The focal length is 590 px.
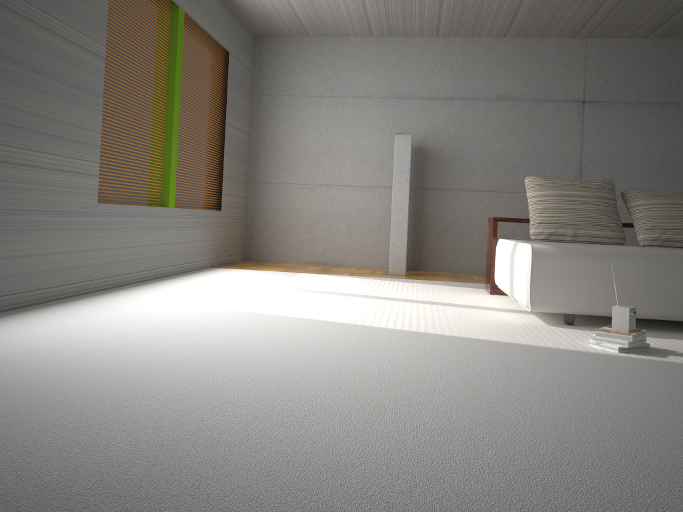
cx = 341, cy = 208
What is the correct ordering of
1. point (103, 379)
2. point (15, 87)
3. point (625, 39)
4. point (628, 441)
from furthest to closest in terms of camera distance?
1. point (625, 39)
2. point (15, 87)
3. point (103, 379)
4. point (628, 441)

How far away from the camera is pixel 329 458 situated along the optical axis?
5.09 feet

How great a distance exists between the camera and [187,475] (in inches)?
55.7

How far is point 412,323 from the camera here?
370 cm

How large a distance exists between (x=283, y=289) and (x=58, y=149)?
6.97 ft

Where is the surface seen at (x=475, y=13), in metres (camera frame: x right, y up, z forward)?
(1.58, 2.32, 6.97)

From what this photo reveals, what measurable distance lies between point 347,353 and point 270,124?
5.83 meters

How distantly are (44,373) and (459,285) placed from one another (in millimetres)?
4550

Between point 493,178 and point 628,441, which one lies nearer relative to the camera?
point 628,441

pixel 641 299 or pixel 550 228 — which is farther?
pixel 550 228

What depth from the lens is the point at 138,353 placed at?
8.52ft

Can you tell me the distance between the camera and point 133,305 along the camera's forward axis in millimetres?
3895

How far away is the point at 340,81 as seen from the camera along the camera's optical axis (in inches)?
319

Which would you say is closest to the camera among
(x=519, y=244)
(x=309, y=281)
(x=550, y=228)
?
(x=519, y=244)

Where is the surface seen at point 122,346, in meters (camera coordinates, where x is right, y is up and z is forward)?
(-1.01, -0.63, 2.71)

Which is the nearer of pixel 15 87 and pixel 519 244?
pixel 15 87

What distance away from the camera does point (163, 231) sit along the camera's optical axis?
218 inches

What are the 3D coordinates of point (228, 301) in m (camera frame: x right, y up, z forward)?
(-0.81, -0.67, 4.24)

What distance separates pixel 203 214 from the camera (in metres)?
6.54

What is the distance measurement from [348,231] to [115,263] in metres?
3.86

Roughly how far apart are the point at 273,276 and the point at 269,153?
2528mm

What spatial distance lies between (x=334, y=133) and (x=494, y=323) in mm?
4748

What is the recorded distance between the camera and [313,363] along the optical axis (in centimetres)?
256
